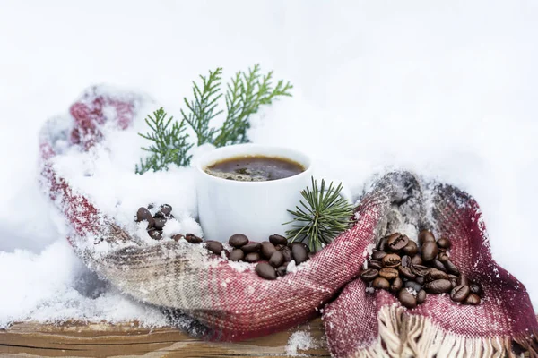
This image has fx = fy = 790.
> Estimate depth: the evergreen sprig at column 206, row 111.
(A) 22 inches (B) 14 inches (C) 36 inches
A
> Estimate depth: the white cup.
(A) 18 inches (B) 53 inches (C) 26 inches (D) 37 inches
A
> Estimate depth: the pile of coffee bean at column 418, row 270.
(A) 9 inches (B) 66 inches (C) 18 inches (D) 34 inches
C
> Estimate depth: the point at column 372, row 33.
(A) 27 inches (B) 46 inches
A
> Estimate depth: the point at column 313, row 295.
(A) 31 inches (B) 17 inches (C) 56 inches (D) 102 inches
B
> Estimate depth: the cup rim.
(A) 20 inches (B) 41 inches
A
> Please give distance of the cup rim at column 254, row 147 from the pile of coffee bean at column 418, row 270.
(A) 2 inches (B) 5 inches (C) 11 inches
B
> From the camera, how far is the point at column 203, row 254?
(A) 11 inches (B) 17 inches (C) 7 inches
B
